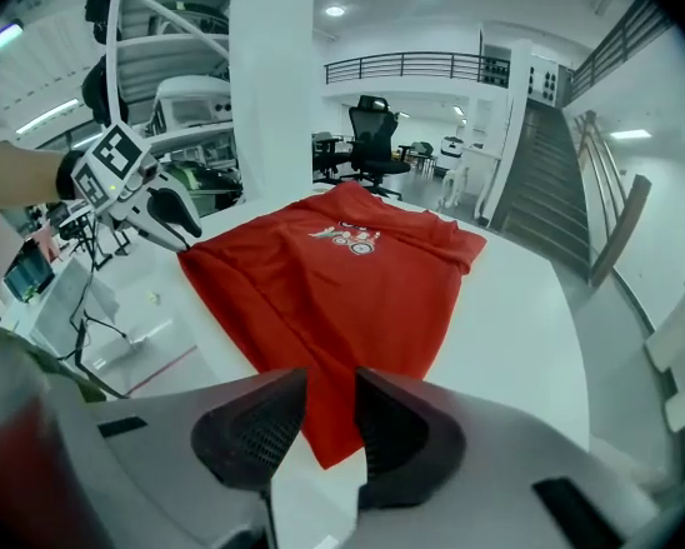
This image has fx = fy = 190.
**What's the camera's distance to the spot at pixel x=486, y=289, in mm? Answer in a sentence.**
Along the camera's viewing axis, the spot at pixel x=486, y=289 is 261 mm out.

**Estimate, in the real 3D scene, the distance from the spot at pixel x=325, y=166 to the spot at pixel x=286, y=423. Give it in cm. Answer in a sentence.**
The direct distance between the spot at pixel x=325, y=166 and the spot at pixel x=286, y=423 works out to 243.3 cm.

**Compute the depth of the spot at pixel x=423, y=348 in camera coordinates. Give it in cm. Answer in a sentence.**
The range from the camera to the spot at pixel x=423, y=348 is 17.2 cm.

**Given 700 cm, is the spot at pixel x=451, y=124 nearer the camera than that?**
yes

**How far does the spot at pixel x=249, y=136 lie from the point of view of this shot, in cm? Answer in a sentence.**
Measured from the camera, the spot at pixel x=249, y=136 is 56.5 cm away.

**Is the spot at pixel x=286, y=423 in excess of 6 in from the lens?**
no

